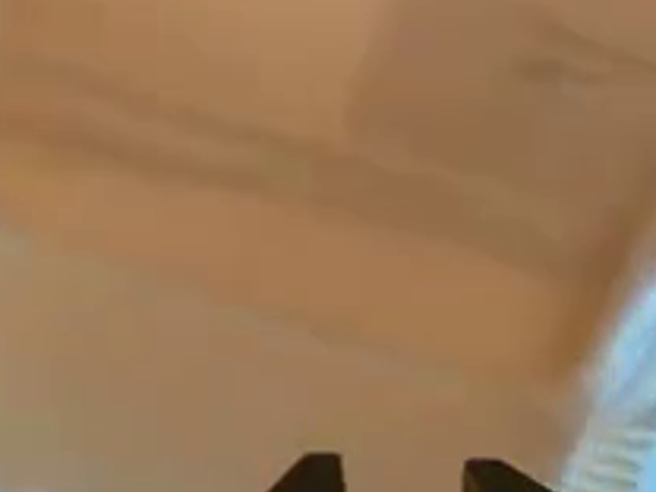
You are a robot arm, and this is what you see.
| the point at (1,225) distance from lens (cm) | 19 |
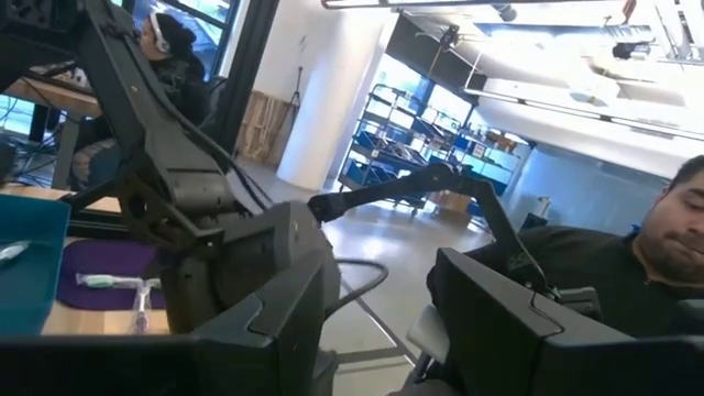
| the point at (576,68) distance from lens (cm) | 437 |
